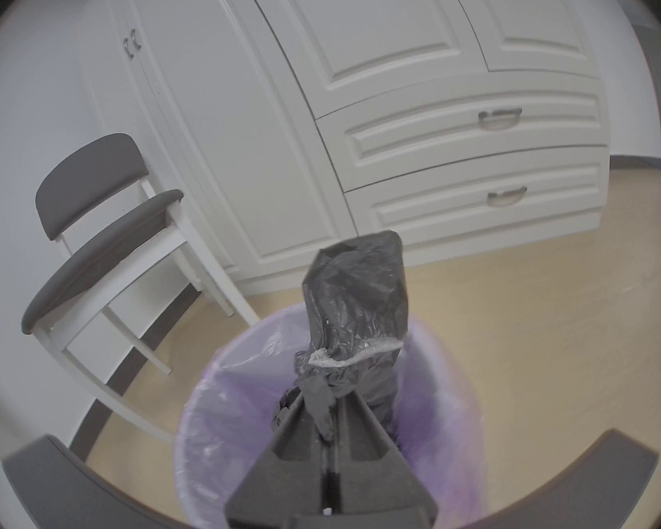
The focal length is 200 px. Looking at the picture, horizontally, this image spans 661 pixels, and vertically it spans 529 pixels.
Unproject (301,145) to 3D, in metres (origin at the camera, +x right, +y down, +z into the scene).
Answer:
(-0.067, -0.282, 0.446)

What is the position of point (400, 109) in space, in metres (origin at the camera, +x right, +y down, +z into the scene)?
(0.147, -0.325, 0.361)

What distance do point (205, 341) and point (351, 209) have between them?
0.686 m

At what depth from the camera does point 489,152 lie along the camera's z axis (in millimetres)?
359

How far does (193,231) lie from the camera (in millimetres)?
324

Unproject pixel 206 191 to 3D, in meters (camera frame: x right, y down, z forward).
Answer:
(-0.381, -0.231, 0.557)

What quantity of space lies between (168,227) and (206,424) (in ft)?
1.014

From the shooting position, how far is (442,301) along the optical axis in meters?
0.437

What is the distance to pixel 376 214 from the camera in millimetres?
508

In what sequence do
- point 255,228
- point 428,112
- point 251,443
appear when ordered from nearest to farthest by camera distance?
point 251,443 < point 428,112 < point 255,228

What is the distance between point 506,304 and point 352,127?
0.505 m

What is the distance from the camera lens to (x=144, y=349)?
507 mm

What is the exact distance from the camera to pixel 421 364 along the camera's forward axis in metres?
0.122

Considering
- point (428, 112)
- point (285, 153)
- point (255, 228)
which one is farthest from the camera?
point (255, 228)

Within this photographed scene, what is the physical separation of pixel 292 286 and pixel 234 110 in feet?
1.875

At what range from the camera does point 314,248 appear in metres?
0.610

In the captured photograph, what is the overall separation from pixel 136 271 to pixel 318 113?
1.554 ft

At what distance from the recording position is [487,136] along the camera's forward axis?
341 mm

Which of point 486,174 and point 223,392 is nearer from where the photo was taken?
point 223,392

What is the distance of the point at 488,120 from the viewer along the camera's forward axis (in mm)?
321

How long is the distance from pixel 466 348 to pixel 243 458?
38.8cm

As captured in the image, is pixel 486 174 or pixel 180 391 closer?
pixel 486 174
